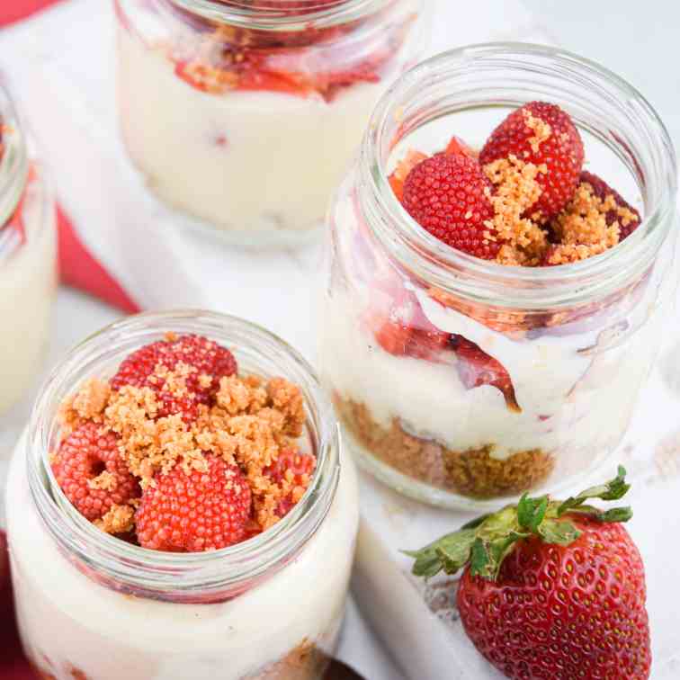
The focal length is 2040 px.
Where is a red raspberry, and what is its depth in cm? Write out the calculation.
Location: (170, 360)
Opposite edges: (111, 379), (236, 368)
Size in the image = sqrt((236 - 111)^2 + (379 - 368)^2) = 125 px
Real size: about 2.6 cm
Depth = focal length * real size / size in the image = 2040 * 2.6 / 125 = 42.4 cm
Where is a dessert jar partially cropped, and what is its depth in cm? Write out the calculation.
Location: (180, 508)
Opposite edges: (169, 678), (193, 311)
Size in the image = sqrt((193 - 169)^2 + (678 - 311)^2) = 368 px
Real size: about 7.5 cm
Depth = focal length * real size / size in the image = 2040 * 7.5 / 368 = 41.6 cm
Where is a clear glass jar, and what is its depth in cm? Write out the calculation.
Location: (493, 302)
Opposite edges: (450, 504), (543, 47)
Size in the image = sqrt((543 - 450)^2 + (504 - 47)^2) = 466 px
Real size: about 9.9 cm
Depth = focal length * real size / size in the image = 2040 * 9.9 / 466 = 43.3 cm
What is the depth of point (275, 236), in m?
0.51
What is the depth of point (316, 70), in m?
0.47
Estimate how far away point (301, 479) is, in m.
0.42
